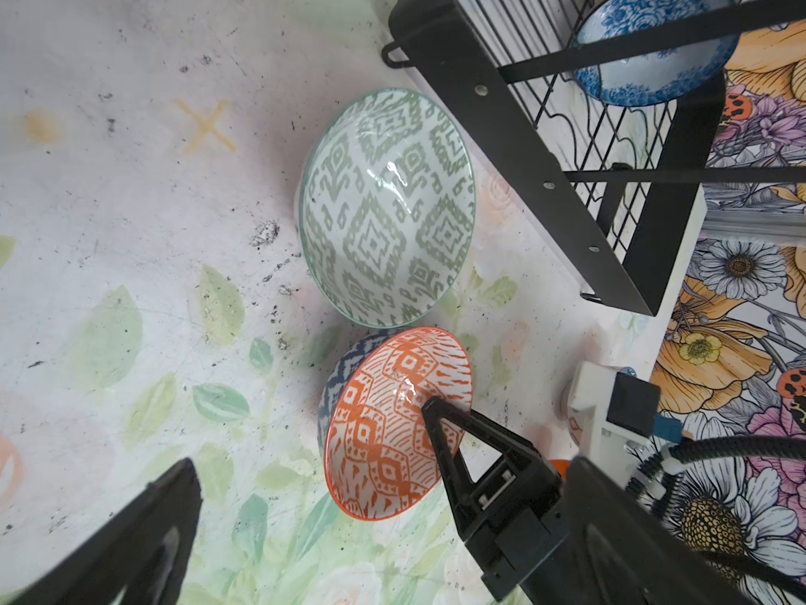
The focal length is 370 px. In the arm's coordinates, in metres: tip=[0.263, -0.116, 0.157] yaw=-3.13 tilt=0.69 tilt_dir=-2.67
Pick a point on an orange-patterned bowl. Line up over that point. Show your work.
Orange-patterned bowl: at (380, 465)
Spot straight below the gripper: (223, 328)
Error right in the image ≈ 0.091 m
Error up in the image ≈ -0.106 m
Image right, in the arm's axes = (cos(yaw), sin(yaw)) = (cos(-3.13), sin(-3.13)) = (-1.000, -0.012)
Image up, in the arm's axes = (-sin(yaw), cos(yaw)) = (0.012, -1.000)
Move = error right * image right + error up * image up = 0.091 * (-1.000, -0.012) + (-0.106) * (0.012, -1.000) = (-0.092, 0.105) m
Target = tip + move = (0.263, -0.116) + (-0.092, 0.105) = (0.171, -0.011) m
Length of the move = sqrt((-0.092)^2 + 0.105^2) = 0.140 m
Already lined up (within 0.02 m)? 0.140 >= 0.02, so no
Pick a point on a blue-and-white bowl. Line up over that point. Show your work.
Blue-and-white bowl: at (657, 78)
Spot straight below the gripper: (223, 328)
Error right in the image ≈ 0.382 m
Error up in the image ≈ 0.171 m
Image right, in the arm's axes = (cos(yaw), sin(yaw)) = (cos(-3.13), sin(-3.13)) = (-1.000, -0.012)
Image up, in the arm's axes = (-sin(yaw), cos(yaw)) = (0.012, -1.000)
Move = error right * image right + error up * image up = 0.382 * (-1.000, -0.012) + 0.171 * (0.012, -1.000) = (-0.380, -0.176) m
Target = tip + move = (0.263, -0.116) + (-0.380, -0.176) = (-0.117, -0.292) m
Length of the move = sqrt((-0.380)^2 + (-0.176)^2) = 0.419 m
Already lined up (within 0.02 m)? 0.419 >= 0.02, so no
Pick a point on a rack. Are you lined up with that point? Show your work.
Rack: at (494, 82)
Spot straight below the gripper: (223, 328)
Error right in the image ≈ 0.139 m
Error up in the image ≈ 0.127 m
Image right, in the arm's axes = (cos(yaw), sin(yaw)) = (cos(-3.13), sin(-3.13)) = (-1.000, -0.012)
Image up, in the arm's axes = (-sin(yaw), cos(yaw)) = (0.012, -1.000)
Move = error right * image right + error up * image up = 0.139 * (-1.000, -0.012) + 0.127 * (0.012, -1.000) = (-0.137, -0.129) m
Target = tip + move = (0.263, -0.116) + (-0.137, -0.129) = (0.126, -0.245) m
Length of the move = sqrt((-0.137)^2 + (-0.129)^2) = 0.188 m
Lined up (within 0.02 m)? 0.188 >= 0.02, so no
